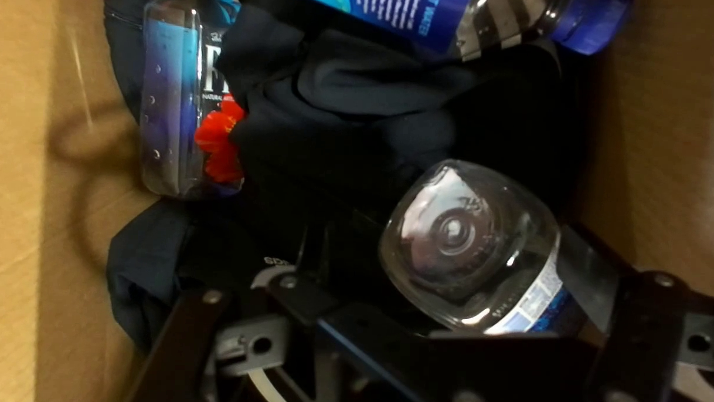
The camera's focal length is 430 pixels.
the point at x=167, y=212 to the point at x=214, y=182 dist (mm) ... 38
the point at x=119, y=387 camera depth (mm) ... 300
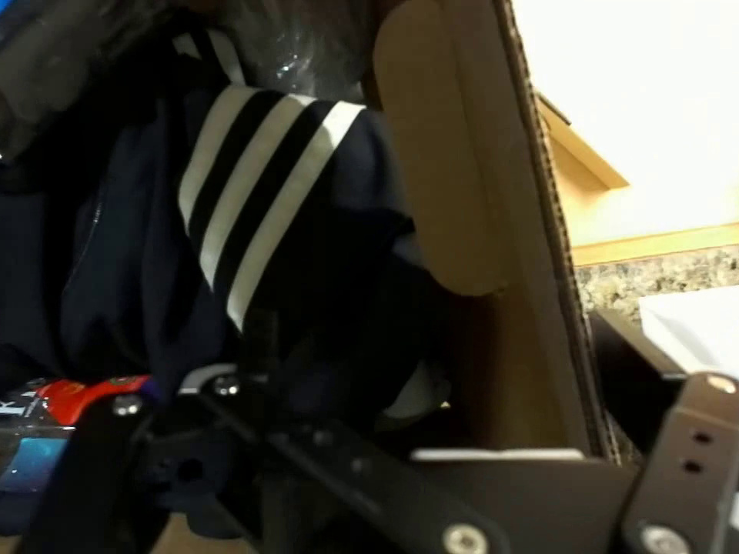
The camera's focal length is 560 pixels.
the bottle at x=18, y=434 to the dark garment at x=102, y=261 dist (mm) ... 128
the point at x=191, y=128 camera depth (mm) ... 269
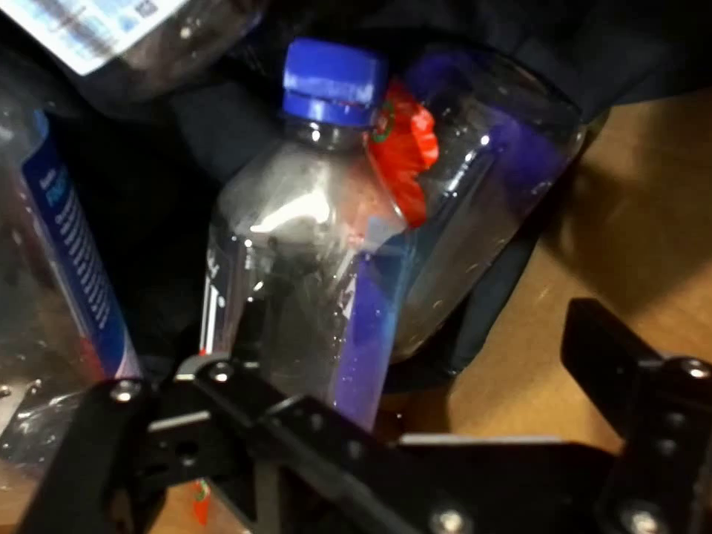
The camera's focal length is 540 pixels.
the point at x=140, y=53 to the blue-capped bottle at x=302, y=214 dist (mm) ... 60
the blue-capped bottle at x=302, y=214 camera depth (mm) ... 160
